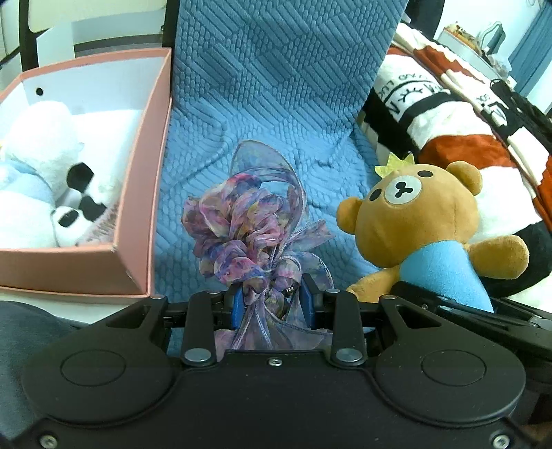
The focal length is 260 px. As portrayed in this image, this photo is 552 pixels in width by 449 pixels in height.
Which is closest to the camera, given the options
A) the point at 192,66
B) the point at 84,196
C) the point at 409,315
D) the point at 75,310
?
the point at 409,315

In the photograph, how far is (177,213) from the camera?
29.7cm

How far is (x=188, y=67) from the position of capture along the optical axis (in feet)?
1.116

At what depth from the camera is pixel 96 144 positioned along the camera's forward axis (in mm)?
323

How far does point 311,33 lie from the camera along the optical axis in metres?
0.337

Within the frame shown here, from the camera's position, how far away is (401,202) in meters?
0.210

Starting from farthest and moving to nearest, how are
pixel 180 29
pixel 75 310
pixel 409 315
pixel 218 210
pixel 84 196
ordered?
pixel 180 29 > pixel 84 196 > pixel 75 310 > pixel 218 210 > pixel 409 315

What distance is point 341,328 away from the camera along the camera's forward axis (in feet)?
0.237

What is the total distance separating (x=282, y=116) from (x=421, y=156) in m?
0.254

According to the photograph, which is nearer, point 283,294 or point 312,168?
point 283,294

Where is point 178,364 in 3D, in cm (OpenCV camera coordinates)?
(-2.5, 3.9, 5.6)

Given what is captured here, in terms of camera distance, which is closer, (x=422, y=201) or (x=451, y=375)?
(x=451, y=375)

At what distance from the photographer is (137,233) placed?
0.617 ft

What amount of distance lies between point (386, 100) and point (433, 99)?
9.7cm

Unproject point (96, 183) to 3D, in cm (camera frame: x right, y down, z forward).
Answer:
(-19.5, -3.7, 23.3)

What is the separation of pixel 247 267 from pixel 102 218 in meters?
0.175

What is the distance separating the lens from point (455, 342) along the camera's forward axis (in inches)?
2.15

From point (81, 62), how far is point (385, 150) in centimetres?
56.6

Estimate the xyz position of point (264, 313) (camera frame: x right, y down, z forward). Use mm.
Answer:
(-5, 53, 136)

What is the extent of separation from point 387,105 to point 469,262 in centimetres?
36.9

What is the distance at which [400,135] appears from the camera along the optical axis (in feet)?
1.328

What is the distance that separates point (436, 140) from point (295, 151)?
0.236 meters

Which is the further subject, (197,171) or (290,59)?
(290,59)
